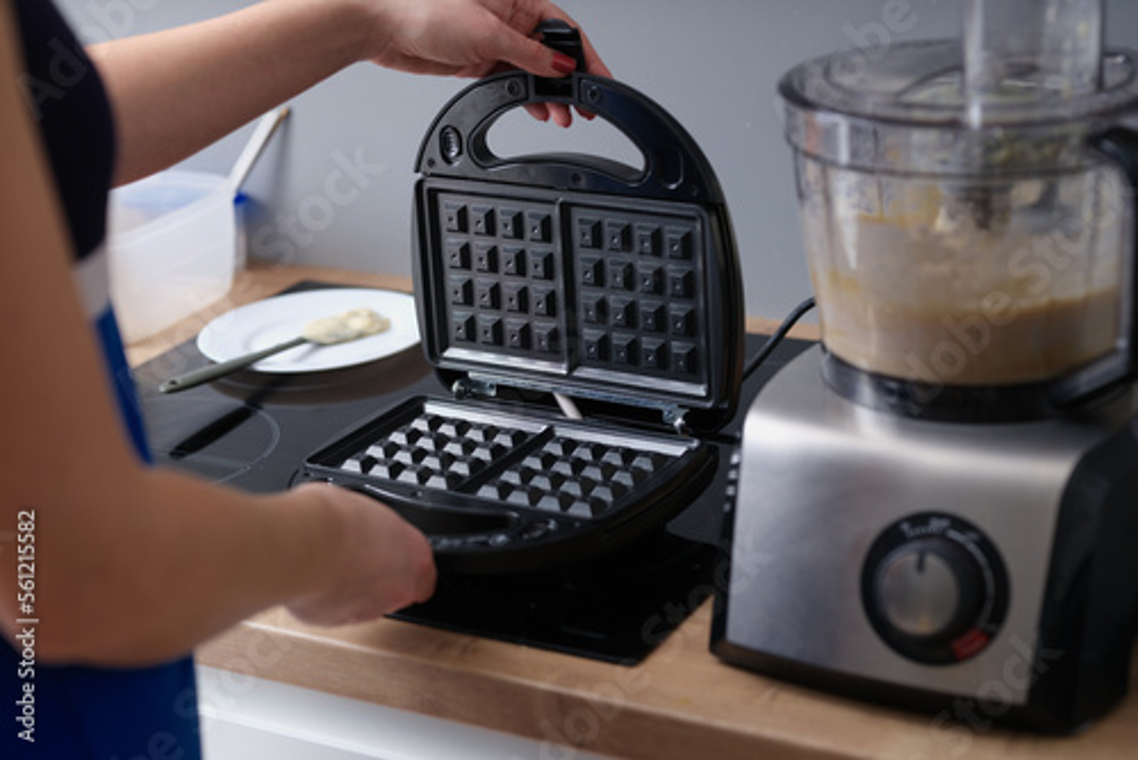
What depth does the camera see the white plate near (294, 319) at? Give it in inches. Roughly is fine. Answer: 68
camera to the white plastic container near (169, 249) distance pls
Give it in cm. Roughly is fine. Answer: 176
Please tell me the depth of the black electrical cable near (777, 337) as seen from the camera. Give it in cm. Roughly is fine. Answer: 153
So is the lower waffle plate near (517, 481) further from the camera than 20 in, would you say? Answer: yes
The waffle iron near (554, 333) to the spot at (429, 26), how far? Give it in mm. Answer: 224
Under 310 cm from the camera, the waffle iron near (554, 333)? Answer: yes
